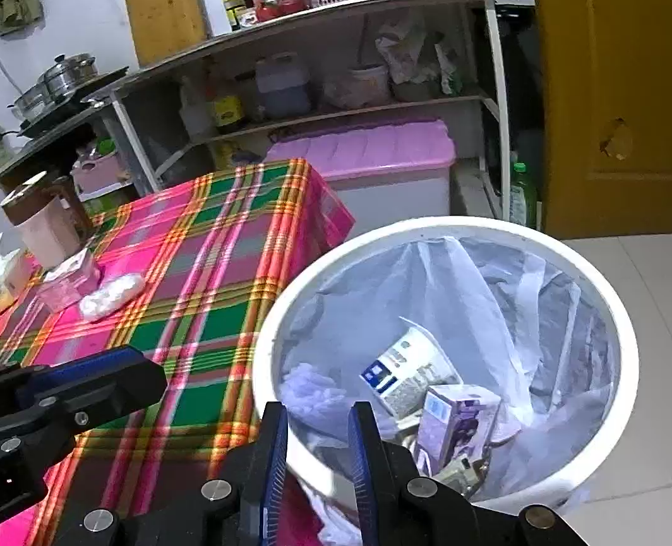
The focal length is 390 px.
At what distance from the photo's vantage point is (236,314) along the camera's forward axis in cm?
28.7

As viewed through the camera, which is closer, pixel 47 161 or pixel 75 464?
pixel 75 464

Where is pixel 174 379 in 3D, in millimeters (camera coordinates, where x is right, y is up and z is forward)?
(-115, -73, 251)

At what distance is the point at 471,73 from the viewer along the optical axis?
1.08 metres

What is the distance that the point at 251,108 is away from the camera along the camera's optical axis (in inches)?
48.84

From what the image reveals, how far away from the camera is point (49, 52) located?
3.842 feet

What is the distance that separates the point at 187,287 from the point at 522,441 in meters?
0.32

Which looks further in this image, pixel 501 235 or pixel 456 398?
pixel 501 235

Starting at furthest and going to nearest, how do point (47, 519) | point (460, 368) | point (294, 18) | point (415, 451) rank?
point (294, 18) → point (460, 368) → point (415, 451) → point (47, 519)

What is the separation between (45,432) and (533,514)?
13.1 centimetres

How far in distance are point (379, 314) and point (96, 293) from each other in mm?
271

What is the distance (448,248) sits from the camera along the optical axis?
1.037ft

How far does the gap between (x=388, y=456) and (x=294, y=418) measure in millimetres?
128

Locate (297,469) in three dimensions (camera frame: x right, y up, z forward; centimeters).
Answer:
(-1.8, -9.5, 17.1)

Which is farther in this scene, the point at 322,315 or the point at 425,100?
the point at 425,100

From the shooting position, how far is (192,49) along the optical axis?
0.81m

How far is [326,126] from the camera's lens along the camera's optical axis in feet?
4.00

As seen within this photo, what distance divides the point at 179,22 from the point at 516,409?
4.747ft

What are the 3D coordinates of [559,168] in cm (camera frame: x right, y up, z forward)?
(60.0, 29.5, 89.6)

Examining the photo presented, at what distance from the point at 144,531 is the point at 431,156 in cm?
92.7

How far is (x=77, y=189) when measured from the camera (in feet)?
3.66

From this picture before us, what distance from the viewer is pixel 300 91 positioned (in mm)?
1134

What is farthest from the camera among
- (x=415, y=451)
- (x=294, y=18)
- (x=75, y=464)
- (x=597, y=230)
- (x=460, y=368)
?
(x=597, y=230)
